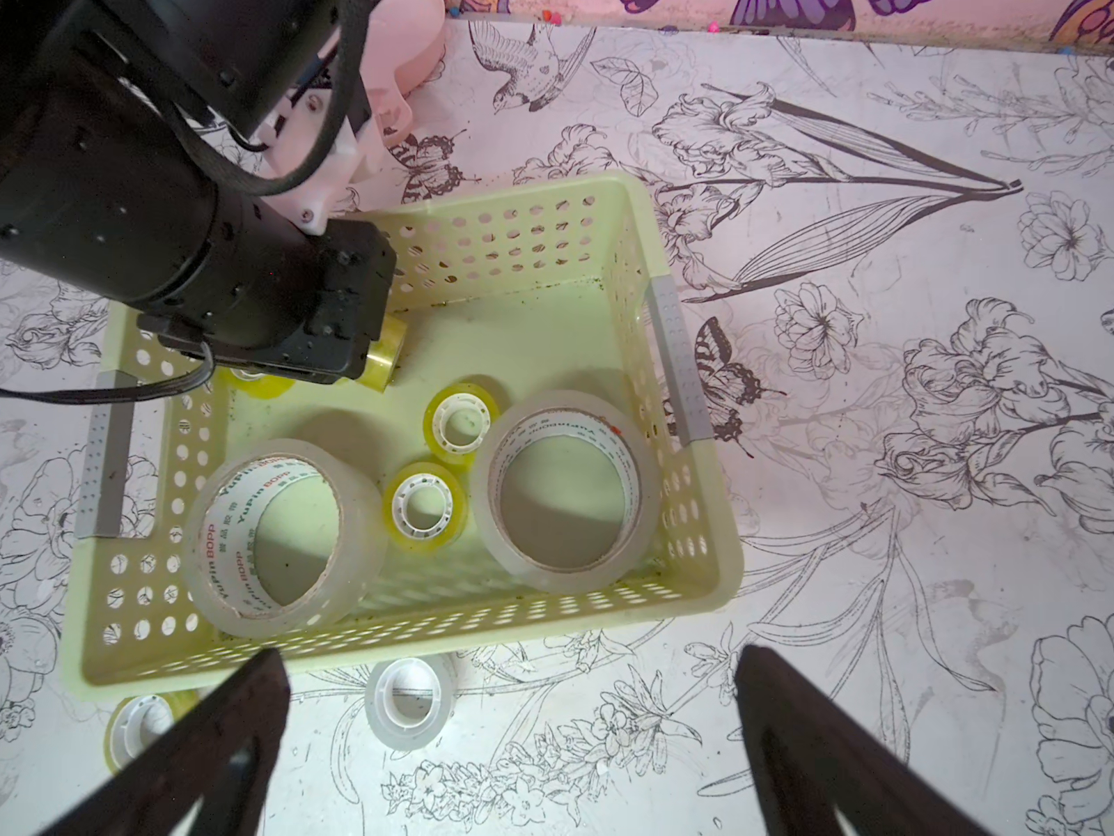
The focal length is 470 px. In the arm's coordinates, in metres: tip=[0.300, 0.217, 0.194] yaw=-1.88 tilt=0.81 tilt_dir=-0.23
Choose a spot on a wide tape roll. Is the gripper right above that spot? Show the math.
Wide tape roll: at (285, 536)
Where the gripper would land: (536, 635)
Error right in the image ≈ -0.158 m
Error up in the image ≈ 0.045 m
Image right, in the arm's axes = (cos(yaw), sin(yaw)) = (cos(-1.88), sin(-1.88)) = (-0.304, -0.953)
Image up, in the arm's axes = (-sin(yaw), cos(yaw)) = (0.953, -0.304)
Move = error right × image right + error up × image up = -0.158 × (-0.304, -0.953) + 0.045 × (0.953, -0.304) = (0.091, 0.137) m
Target = tip + move = (0.300, 0.217) + (0.091, 0.137) = (0.391, 0.354) m
Distance to move = √(0.091² + 0.137²) = 0.164 m
Lined up (within 0.02 m)? 0.164 ≥ 0.02, so no
